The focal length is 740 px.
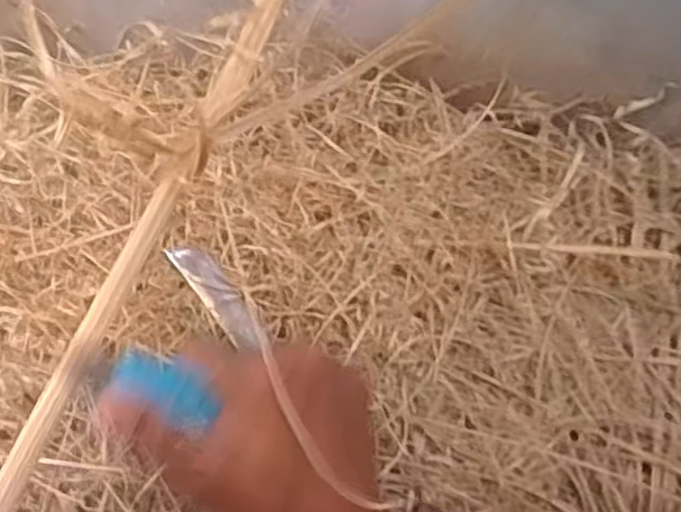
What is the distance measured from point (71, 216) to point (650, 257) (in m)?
0.678

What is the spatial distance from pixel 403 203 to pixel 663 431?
36.4cm

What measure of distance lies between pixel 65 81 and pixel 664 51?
672mm

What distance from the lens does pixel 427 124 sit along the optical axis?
3.084 ft

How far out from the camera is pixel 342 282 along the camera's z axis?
2.695 feet

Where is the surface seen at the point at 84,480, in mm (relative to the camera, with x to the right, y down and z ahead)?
(-229, 200, 629)

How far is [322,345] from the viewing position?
809 mm

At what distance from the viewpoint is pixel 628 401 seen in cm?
91.6

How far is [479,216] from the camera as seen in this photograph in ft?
2.959

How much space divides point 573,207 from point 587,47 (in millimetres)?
189

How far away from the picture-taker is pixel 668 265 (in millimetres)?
995

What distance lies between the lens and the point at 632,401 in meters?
0.919

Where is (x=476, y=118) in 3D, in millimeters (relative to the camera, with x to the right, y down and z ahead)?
(155, -173, 989)

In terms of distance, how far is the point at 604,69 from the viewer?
94.7 cm

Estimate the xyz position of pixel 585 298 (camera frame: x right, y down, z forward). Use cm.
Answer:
(25.9, 4.6, 94.3)

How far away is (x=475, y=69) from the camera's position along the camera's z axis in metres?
0.932
